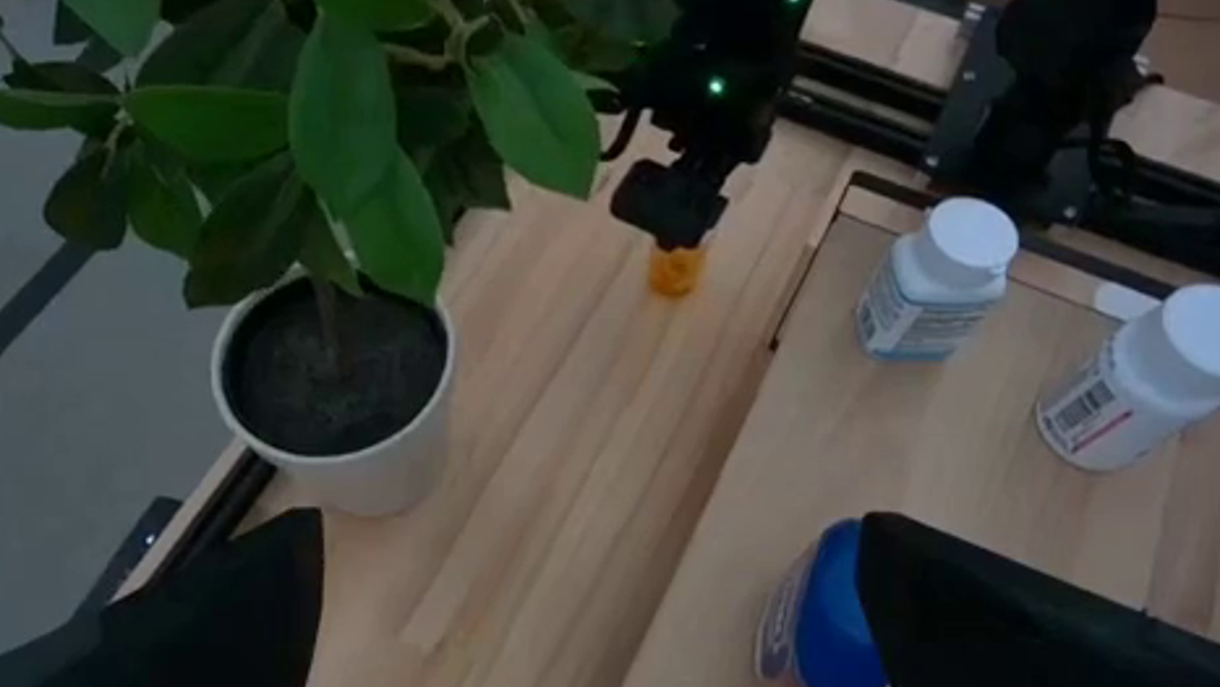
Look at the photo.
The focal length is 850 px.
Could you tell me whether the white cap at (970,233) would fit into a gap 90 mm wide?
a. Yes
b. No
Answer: a.
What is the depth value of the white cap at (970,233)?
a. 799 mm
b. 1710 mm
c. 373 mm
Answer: c.
